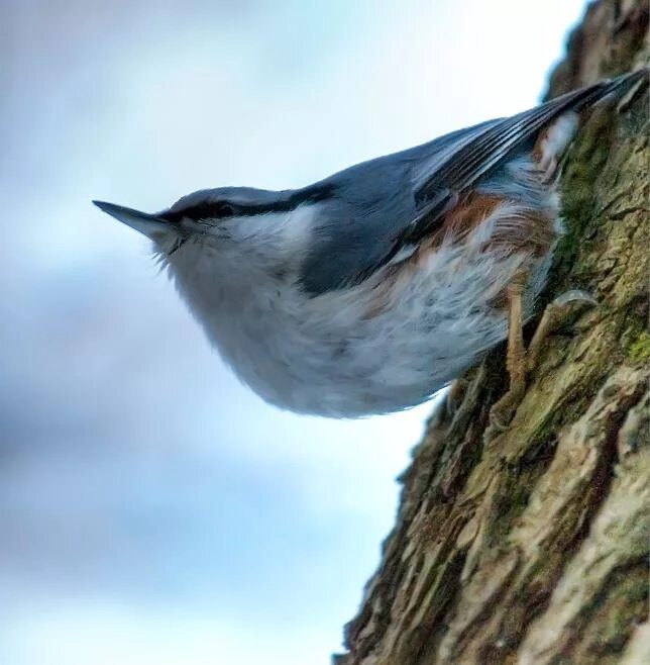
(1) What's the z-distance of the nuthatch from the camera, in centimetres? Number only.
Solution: 32.2
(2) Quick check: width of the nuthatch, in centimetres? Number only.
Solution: 5.7
